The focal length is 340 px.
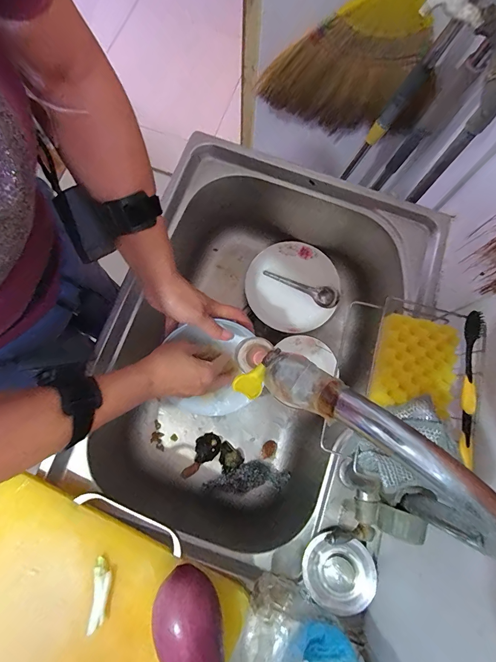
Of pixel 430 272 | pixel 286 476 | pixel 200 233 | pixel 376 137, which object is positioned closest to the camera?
pixel 430 272

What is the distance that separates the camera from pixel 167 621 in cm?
32.8

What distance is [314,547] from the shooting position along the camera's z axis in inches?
16.84

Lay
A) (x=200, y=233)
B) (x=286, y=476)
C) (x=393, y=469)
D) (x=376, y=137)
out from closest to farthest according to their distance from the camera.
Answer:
(x=393, y=469)
(x=286, y=476)
(x=200, y=233)
(x=376, y=137)

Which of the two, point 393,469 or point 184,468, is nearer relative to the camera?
point 393,469

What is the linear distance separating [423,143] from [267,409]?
0.676 meters

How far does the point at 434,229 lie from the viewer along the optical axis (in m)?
0.518

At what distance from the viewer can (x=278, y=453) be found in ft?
2.002

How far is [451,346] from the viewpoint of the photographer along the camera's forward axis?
1.036 ft

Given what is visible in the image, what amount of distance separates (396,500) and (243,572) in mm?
233

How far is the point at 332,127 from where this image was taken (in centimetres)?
90.6

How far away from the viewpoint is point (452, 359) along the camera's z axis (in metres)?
0.311

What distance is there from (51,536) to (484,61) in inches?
35.14

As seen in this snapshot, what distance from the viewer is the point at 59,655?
36.4 centimetres

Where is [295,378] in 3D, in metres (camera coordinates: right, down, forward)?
(0.027, 0.028, 0.199)

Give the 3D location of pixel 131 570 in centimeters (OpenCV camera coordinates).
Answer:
(-13.1, 26.8, 38.1)

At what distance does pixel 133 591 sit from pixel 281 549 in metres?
0.179

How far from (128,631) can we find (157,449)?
25.5 cm

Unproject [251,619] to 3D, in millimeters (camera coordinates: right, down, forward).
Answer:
(4, 309, 365)

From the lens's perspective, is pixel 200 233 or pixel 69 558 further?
pixel 200 233

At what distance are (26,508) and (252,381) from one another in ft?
1.152

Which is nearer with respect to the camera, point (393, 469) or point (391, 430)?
point (391, 430)

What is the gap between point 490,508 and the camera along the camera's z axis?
14.7 cm
